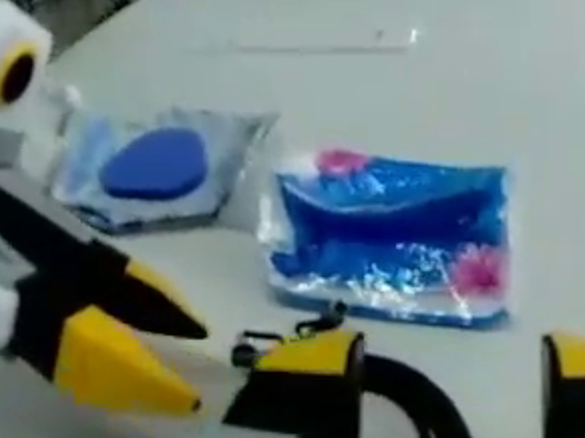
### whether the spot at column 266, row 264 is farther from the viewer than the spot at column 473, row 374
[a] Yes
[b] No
a

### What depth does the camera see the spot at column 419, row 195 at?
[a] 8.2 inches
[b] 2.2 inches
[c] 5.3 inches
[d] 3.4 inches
a

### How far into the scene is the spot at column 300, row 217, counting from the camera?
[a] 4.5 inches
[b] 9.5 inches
b

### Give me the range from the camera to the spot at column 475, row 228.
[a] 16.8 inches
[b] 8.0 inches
b

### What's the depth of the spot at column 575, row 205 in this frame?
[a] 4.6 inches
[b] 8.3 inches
b

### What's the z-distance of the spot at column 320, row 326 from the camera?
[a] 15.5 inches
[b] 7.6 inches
b

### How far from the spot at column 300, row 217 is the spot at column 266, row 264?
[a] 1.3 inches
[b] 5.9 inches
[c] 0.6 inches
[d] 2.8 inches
a

